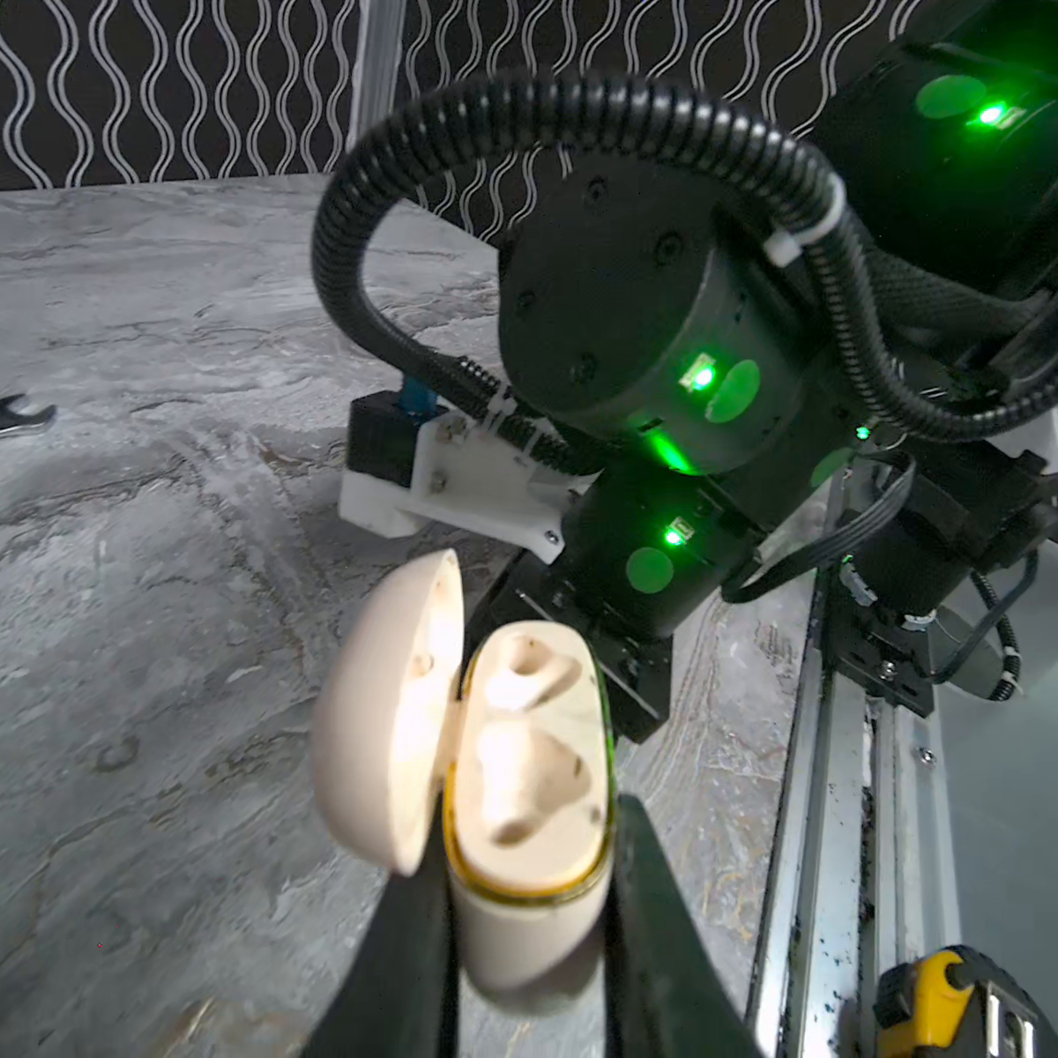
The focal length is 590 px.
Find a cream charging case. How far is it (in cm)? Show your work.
Position in the image: (515, 831)
Endpoints: (353, 626), (606, 895)
Size in the image = sqrt((606 - 353)**2 + (895 - 626)**2) = 369 px
Real size ~ 4.5 cm
Distance = focal length * real size / size in the image = 590 * 4.5 / 369 = 7.2 cm
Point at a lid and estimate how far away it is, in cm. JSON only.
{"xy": [391, 689], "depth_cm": 7.4}
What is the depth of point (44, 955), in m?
0.180
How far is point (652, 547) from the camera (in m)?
0.185
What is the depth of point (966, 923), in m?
0.282
